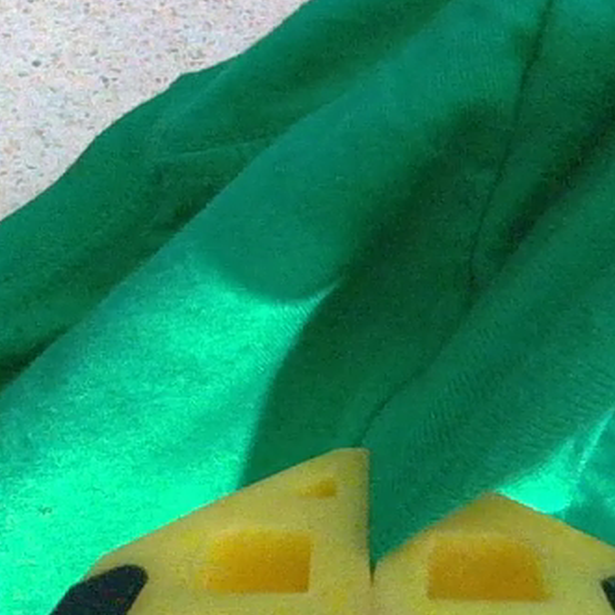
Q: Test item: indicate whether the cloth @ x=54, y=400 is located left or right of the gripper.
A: left
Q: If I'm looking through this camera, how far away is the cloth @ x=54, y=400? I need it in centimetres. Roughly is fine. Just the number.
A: 12
